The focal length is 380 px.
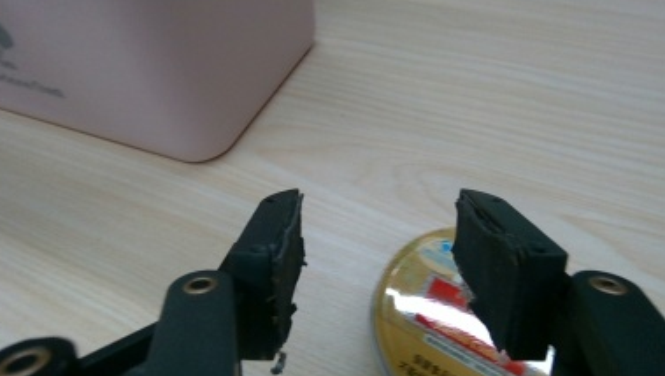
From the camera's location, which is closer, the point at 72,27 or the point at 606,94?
the point at 72,27

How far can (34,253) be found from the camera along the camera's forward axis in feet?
0.58

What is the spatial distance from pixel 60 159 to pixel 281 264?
0.21 meters

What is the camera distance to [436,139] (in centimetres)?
21.1

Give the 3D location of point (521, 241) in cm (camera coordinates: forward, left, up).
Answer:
(7.2, -3.6, -1.0)

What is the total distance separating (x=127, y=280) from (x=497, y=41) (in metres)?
0.28

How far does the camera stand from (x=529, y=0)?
0.31 metres

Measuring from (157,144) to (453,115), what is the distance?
16.7cm

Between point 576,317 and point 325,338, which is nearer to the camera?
point 576,317

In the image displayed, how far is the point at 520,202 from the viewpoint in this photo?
0.18 meters

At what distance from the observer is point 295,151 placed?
0.692 feet

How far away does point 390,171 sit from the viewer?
19.8 cm

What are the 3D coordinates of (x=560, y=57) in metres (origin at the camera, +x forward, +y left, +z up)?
(0.257, -0.157, 0.090)

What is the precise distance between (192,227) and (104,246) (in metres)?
0.04

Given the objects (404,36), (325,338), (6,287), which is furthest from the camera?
(404,36)

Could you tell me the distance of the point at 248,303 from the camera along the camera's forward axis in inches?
2.89

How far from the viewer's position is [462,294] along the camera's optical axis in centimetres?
12.8
